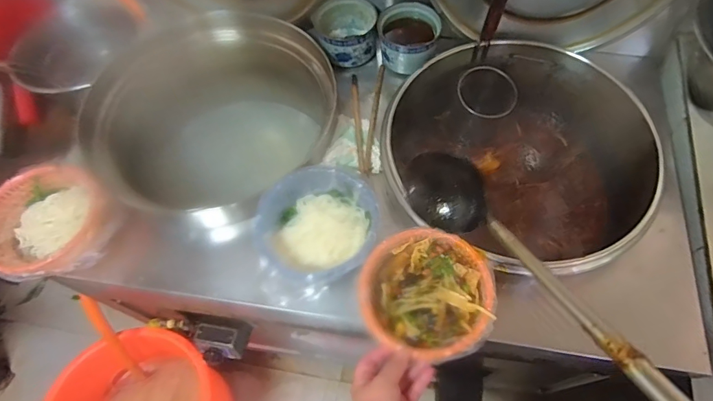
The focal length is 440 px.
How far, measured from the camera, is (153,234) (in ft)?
2.73

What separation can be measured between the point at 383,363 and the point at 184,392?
974 mm

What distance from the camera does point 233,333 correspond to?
3.178 ft

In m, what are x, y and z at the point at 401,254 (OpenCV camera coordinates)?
(0.067, 0.080, 0.640)

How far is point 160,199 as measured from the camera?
0.96m

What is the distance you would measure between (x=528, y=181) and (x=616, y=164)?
22.0 cm

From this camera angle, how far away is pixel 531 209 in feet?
2.69

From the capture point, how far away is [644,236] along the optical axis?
0.68 meters

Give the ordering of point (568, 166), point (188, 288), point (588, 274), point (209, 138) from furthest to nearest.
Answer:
1. point (209, 138)
2. point (568, 166)
3. point (188, 288)
4. point (588, 274)

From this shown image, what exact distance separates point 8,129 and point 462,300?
1116 mm

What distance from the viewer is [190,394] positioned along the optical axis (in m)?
1.31

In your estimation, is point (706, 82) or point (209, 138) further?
point (209, 138)

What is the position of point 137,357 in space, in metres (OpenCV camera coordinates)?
(-0.553, 0.400, 1.159)

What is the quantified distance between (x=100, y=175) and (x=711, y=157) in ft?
3.71

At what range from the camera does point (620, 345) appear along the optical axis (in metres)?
0.38

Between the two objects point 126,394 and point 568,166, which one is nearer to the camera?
point 568,166

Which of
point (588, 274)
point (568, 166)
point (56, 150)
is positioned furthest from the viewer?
point (56, 150)

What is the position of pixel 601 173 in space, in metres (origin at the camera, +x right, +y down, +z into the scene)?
(0.521, -0.057, 0.896)

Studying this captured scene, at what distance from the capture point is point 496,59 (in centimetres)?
85.4

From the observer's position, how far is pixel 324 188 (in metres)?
0.73

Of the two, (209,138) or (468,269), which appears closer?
(468,269)

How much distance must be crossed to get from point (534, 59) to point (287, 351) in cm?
99.0

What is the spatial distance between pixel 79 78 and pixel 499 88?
3.347ft
